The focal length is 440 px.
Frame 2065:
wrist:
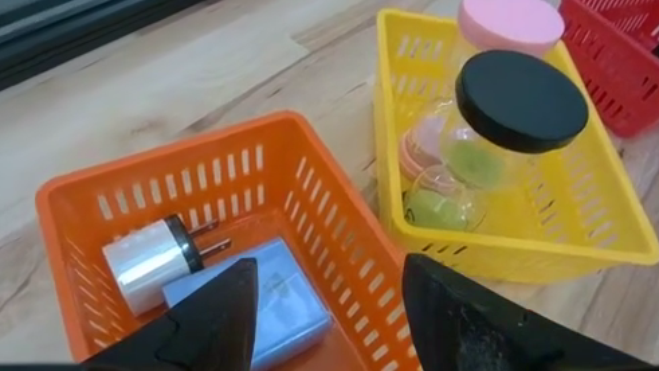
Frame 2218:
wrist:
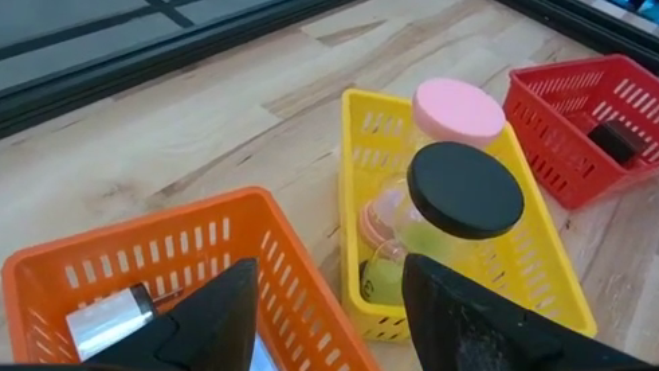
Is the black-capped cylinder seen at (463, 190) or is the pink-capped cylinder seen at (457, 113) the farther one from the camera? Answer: The pink-capped cylinder
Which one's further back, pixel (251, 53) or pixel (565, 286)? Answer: Pixel (251, 53)
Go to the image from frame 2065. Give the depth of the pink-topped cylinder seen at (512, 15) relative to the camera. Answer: 190 mm
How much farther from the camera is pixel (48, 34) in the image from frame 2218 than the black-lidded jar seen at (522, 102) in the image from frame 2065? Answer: 1545 mm
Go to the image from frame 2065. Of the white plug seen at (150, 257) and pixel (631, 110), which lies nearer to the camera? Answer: The white plug seen at (150, 257)
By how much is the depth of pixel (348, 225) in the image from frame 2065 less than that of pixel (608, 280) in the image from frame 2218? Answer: 121 mm
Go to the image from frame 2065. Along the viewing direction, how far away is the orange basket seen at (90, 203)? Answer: 166 mm
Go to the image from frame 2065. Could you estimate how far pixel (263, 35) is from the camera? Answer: 321 mm
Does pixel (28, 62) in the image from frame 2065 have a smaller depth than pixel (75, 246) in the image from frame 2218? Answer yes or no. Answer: No
